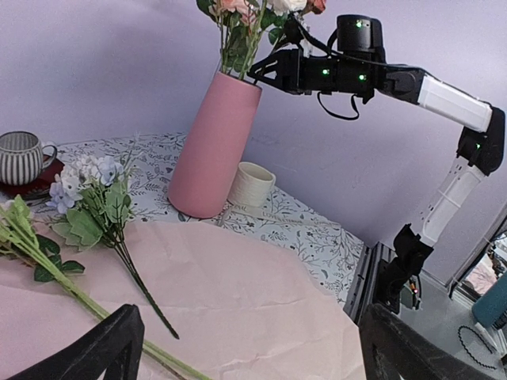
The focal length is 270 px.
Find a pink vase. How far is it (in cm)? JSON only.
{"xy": [207, 166], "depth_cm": 47.2}
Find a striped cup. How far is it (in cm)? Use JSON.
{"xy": [21, 157], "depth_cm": 32.9}
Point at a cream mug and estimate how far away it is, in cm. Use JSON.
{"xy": [252, 186], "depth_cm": 59.7}
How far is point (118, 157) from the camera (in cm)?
60.5
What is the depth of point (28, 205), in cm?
34.7
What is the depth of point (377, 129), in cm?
70.3
